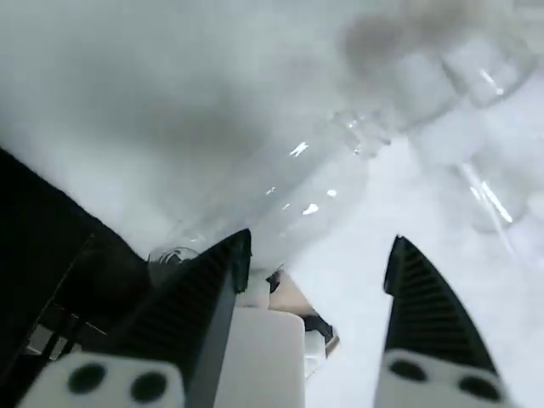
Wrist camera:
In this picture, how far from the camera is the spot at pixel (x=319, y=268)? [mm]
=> Estimated at 196 mm.
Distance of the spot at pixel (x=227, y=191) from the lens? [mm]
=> I'd estimate 172 mm.
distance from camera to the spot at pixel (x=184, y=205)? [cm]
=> 17.8 cm.
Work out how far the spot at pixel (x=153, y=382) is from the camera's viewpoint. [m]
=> Estimated at 0.074 m.
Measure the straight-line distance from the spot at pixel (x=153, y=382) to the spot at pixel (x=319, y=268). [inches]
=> approx 5.1 in
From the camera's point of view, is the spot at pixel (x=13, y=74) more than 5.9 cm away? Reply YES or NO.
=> YES
